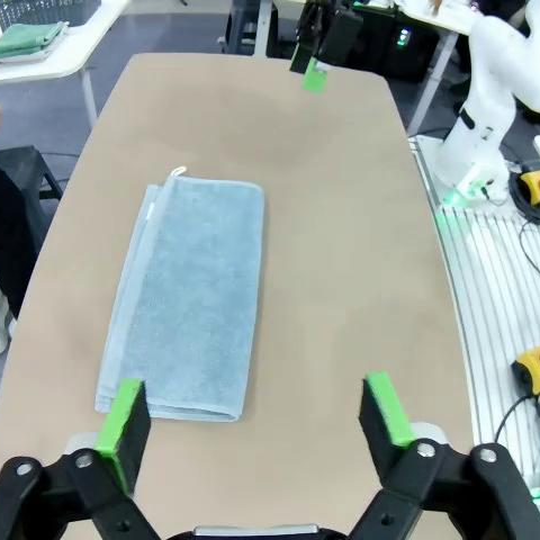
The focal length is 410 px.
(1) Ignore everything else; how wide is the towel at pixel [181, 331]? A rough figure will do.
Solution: around 18 cm
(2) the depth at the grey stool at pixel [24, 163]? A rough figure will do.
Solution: around 126 cm
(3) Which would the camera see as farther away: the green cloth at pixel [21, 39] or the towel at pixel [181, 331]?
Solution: the green cloth
